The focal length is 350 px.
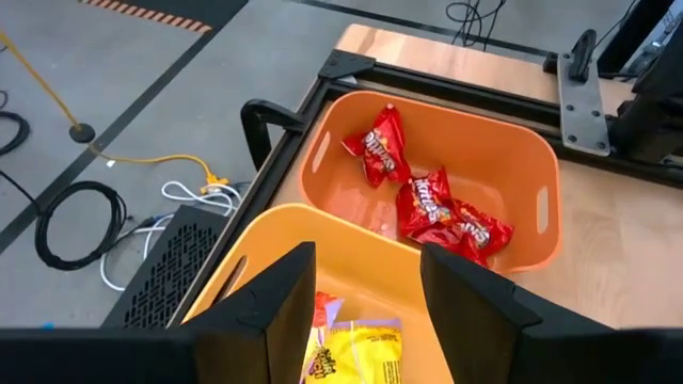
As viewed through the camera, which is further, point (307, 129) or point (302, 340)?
point (307, 129)

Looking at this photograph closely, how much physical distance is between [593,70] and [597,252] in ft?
0.875

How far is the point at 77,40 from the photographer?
6.538 ft

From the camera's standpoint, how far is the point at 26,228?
4.256 ft

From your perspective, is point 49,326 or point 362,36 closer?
point 362,36

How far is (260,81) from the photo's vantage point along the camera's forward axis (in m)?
1.832

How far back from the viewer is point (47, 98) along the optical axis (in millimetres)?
1709

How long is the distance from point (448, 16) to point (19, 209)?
98.23 inches

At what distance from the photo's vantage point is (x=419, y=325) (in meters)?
0.284

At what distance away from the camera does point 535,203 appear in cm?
30.5

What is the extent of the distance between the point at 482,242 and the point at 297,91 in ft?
5.341

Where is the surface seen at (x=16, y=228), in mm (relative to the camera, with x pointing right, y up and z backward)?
(-1242, -125, -1296)

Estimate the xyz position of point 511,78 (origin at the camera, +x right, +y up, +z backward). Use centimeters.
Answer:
(23.3, 16.4, -47.9)

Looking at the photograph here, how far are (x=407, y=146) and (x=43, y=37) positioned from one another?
102.01 inches

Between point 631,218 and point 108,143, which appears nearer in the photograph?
point 631,218

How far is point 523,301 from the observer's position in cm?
6.6

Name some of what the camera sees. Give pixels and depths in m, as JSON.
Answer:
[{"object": "yellow bin", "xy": [291, 232], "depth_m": 0.275}]

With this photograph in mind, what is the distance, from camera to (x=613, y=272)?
322mm
